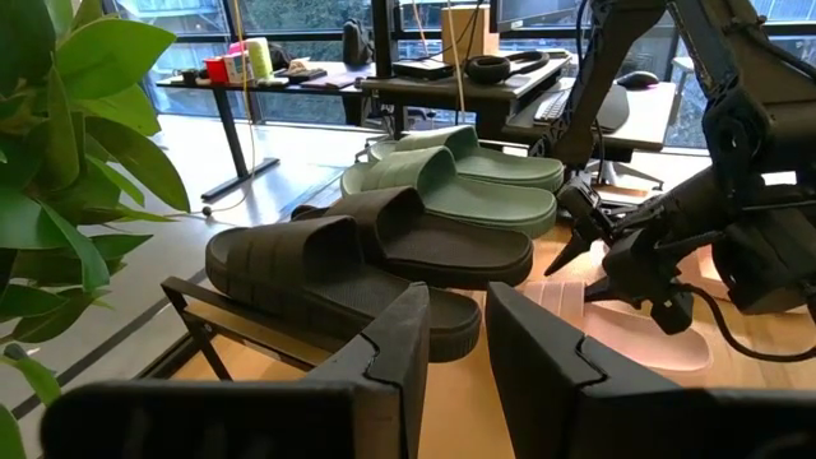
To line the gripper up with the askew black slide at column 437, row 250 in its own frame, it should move 1 cm right and 9 cm down.
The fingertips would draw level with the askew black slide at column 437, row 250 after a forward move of 25 cm.
